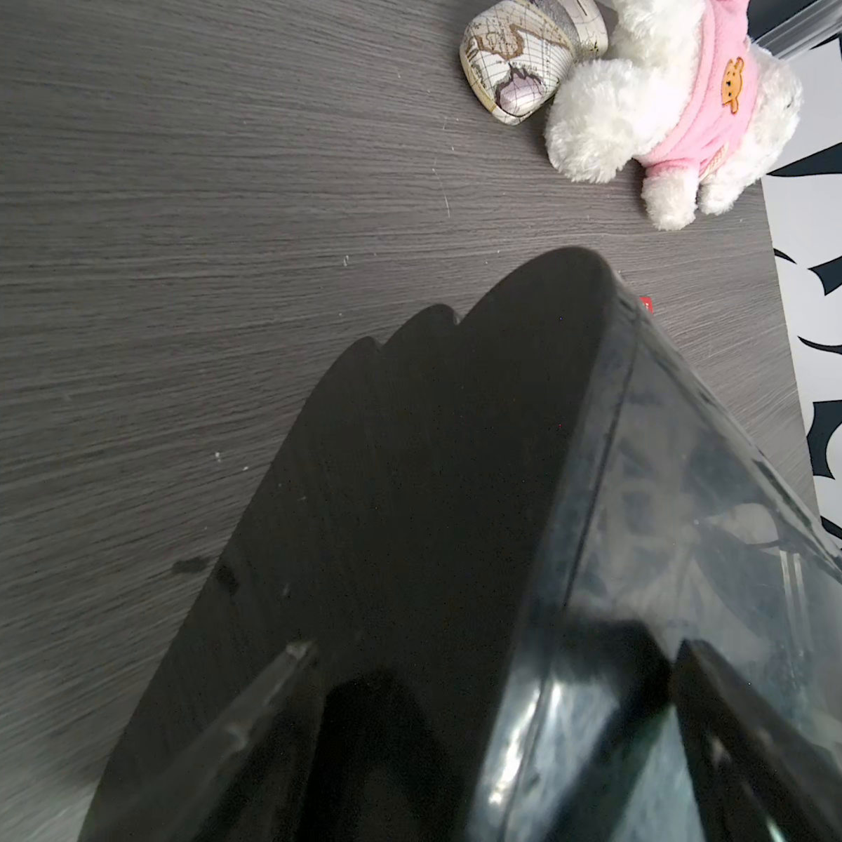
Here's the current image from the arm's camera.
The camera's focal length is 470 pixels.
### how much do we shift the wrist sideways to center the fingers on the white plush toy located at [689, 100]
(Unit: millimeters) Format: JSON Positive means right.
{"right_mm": 161}

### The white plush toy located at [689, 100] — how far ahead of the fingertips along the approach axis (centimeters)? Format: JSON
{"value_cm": 37.8}

